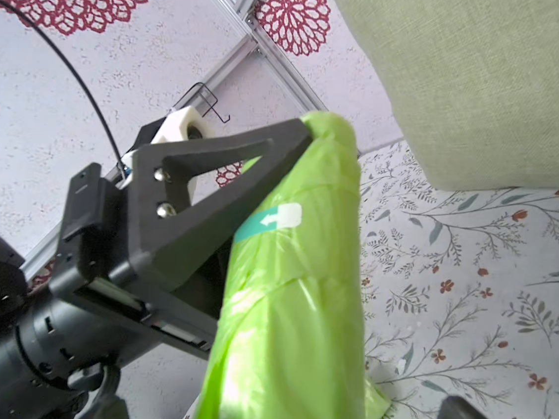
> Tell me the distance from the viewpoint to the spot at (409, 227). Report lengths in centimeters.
49.6 cm
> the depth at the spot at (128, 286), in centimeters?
12.3 cm
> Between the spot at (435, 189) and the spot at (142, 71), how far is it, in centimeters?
60.4 cm
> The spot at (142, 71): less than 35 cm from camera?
no
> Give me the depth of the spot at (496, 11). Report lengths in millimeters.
267 mm
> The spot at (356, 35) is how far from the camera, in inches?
15.9 in
